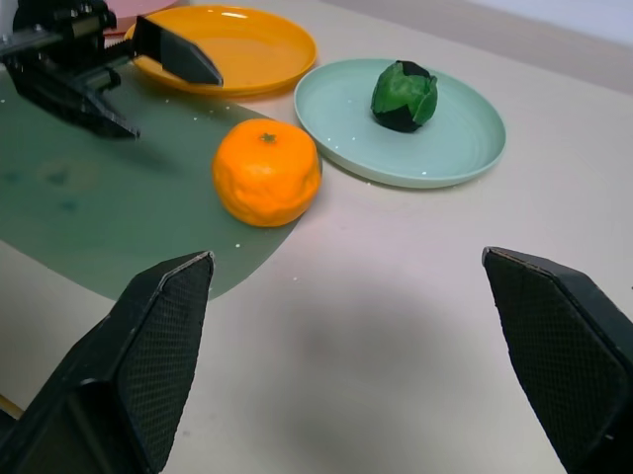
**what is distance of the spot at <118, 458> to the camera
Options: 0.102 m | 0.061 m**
0.061 m

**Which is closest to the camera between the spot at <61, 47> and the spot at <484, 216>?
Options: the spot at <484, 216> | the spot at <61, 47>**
the spot at <61, 47>

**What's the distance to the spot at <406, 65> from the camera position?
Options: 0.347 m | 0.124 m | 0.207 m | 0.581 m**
0.347 m

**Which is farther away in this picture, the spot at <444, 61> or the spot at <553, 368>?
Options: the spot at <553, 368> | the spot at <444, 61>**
the spot at <444, 61>

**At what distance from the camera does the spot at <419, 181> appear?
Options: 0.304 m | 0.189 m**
0.304 m

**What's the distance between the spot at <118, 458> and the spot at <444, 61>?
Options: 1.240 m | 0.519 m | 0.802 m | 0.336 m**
0.519 m

